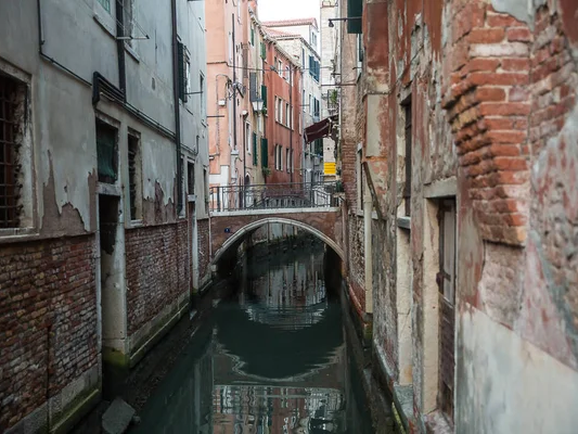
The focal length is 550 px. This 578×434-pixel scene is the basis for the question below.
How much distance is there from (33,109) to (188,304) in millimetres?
8064

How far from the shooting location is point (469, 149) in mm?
2671

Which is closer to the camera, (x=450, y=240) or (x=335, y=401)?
(x=450, y=240)

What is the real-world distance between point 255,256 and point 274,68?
33.2 ft

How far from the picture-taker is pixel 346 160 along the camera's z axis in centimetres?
1269

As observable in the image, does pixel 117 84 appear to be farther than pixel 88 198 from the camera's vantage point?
Yes

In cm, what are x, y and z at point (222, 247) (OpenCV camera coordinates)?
(-200, 93, 1651)

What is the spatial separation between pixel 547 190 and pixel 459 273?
52.0 inches

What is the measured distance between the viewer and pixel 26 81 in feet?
15.8

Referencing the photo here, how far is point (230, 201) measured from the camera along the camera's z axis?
18635mm

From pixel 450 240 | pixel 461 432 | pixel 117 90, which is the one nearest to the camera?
pixel 461 432

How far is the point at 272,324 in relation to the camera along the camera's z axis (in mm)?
12522

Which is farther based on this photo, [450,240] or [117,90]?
[117,90]

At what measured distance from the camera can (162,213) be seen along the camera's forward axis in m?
10.0

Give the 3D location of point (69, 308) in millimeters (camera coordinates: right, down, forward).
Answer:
(-2306, 965, 5743)

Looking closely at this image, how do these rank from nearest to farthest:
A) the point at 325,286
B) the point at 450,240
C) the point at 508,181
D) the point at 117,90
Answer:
the point at 508,181, the point at 450,240, the point at 117,90, the point at 325,286

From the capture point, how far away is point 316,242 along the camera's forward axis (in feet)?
112

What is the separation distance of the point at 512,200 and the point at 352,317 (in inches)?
392

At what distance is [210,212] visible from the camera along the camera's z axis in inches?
655

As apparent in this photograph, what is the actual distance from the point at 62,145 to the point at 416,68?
3.55 meters

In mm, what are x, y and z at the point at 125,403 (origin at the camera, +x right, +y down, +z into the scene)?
(-1921, 2182, 6404)

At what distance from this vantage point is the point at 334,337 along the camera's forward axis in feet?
36.6

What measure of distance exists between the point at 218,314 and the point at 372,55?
26.6ft
